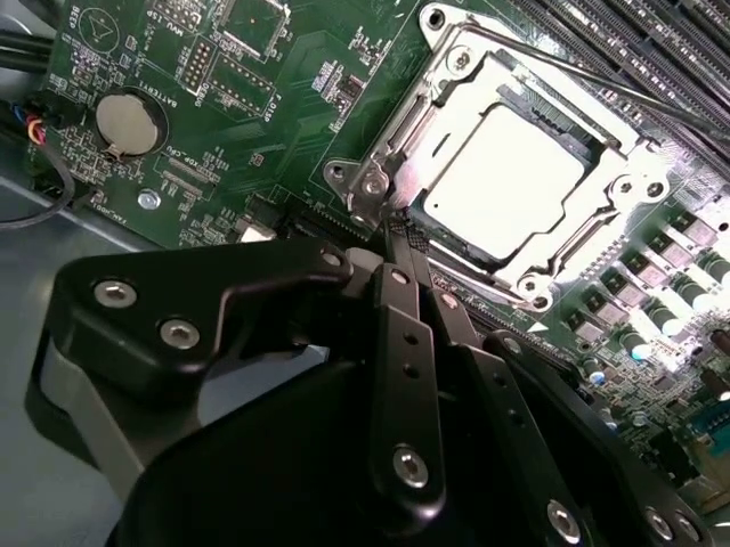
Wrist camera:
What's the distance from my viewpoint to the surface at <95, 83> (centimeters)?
14.5 centimeters

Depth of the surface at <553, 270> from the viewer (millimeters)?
165 millimeters

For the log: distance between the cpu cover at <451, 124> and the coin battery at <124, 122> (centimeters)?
10.5 centimeters

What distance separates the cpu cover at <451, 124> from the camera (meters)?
0.140 meters

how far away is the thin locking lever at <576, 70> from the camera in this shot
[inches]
5.4 inches

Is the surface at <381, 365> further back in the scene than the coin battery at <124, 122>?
no

